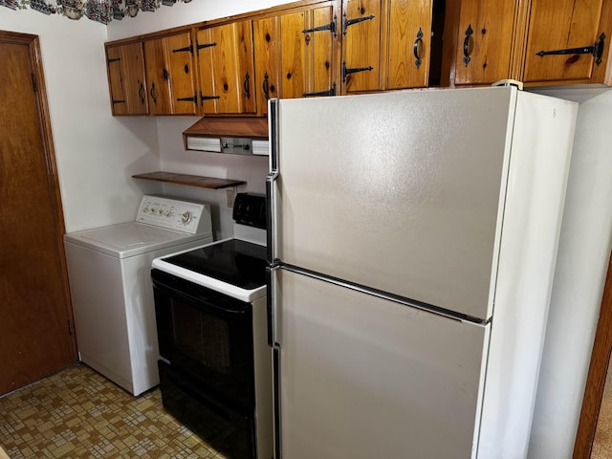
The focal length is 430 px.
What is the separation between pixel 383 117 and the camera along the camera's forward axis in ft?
3.99

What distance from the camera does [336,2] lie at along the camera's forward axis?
1.66 meters

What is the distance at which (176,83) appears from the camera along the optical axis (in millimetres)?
2357

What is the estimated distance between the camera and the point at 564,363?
5.53 feet

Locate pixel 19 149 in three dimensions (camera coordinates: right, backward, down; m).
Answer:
(-1.70, -2.53, -0.47)

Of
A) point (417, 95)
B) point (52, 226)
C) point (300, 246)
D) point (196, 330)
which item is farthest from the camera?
point (52, 226)

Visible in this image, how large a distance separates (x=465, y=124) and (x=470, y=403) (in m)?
0.77

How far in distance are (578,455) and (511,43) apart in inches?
63.2

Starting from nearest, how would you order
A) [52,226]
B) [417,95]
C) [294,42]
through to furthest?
[417,95] < [294,42] < [52,226]

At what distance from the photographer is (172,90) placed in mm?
2393

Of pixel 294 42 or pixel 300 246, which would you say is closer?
pixel 300 246

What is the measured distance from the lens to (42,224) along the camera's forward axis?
8.80 ft

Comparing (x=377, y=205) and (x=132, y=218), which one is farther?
(x=132, y=218)

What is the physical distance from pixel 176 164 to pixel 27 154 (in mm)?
899

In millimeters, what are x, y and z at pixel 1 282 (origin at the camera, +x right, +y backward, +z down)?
(-1831, -2555, 319)

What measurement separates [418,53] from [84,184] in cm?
230

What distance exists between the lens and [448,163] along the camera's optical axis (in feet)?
3.68

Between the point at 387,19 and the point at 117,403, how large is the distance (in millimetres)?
2538

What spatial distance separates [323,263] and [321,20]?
3.26 ft

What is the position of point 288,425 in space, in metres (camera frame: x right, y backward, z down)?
(-0.07, -1.76, 0.81)

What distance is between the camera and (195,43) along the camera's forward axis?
220cm

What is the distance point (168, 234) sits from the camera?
2707 millimetres

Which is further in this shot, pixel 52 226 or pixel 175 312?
pixel 52 226
